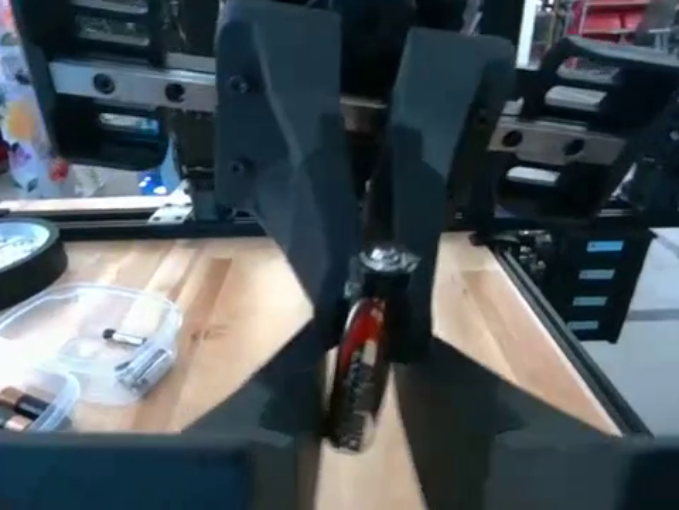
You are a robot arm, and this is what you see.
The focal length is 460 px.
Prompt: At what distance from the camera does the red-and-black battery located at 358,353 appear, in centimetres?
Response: 8.2 centimetres

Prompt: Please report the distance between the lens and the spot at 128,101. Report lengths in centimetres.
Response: 13.2 centimetres

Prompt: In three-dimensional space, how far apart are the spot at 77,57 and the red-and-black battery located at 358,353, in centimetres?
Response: 11.8 centimetres

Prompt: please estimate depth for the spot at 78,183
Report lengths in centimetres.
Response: 293.6 centimetres

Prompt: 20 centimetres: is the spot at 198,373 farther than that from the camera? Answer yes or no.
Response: yes

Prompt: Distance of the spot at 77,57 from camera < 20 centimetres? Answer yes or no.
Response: yes

